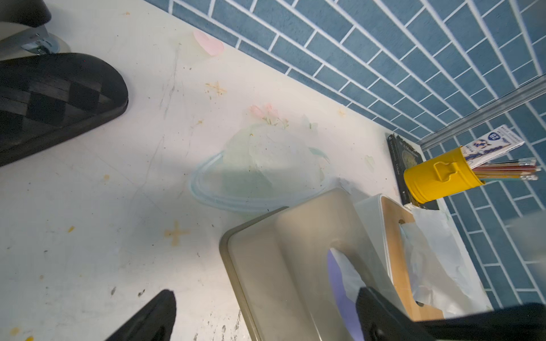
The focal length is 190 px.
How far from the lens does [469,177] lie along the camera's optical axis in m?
0.398

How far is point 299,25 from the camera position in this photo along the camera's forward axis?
0.365 m

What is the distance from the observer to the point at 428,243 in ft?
0.827

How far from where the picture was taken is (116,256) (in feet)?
0.552

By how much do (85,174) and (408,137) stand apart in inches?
35.06

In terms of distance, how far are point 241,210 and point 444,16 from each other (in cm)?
51.7

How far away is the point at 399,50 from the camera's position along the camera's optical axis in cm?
42.2

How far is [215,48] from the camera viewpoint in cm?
33.7

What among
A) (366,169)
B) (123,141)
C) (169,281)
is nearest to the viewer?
(169,281)

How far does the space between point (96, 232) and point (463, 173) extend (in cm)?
61.3

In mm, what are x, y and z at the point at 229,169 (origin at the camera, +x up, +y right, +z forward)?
(16, -50, 259)

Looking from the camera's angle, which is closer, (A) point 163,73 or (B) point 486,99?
(A) point 163,73

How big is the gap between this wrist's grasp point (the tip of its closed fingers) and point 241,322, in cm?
13.5

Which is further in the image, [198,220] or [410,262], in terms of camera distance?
[410,262]

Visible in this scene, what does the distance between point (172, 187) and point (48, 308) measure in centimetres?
12.3

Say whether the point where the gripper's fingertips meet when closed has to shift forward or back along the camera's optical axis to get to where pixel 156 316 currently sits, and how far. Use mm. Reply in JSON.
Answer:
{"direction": "back", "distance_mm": 20}

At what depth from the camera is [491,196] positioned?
1.927 feet

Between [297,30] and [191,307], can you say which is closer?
[191,307]

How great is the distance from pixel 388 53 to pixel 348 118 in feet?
0.481

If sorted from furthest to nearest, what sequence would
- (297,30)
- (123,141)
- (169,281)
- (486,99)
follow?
(486,99), (297,30), (123,141), (169,281)

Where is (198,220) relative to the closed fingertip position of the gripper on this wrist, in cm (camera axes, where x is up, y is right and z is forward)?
(1.1, -7.6, 11.9)

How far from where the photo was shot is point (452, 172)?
1.353 feet

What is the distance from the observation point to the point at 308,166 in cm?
34.6

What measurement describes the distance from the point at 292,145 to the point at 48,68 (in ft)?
0.972

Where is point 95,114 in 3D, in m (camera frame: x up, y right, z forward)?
(0.060, -0.160, 0.179)

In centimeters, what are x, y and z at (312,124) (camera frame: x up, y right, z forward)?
(11.3, 9.5, 40.0)

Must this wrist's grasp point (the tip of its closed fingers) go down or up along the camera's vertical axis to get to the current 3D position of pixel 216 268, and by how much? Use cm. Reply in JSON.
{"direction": "down", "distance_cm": 3.5}
